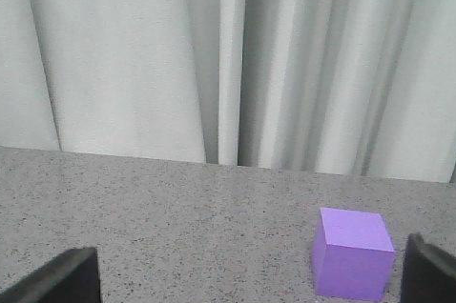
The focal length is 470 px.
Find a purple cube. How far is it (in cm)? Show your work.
Location: (353, 250)
Edge pixels: (348, 297), (357, 212)
Size in pixels = √((357 − 348)² + (297 − 212)²) = 85 px
Actual size ≈ 8.2 cm
Depth = focal length × actual size / size in pixels = 470 × 8.2 / 85 = 45.3 cm
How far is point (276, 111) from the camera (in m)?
0.63
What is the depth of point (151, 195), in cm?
56.5
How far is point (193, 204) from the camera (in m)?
0.56
